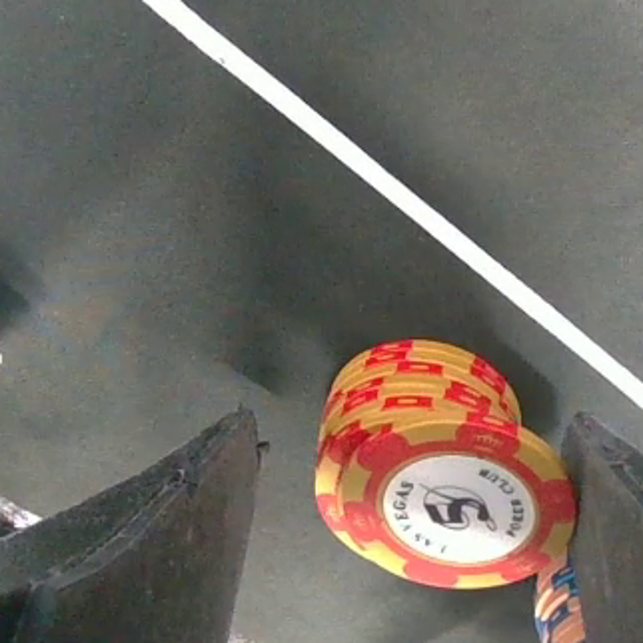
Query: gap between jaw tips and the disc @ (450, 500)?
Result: roughly 2.1 centimeters
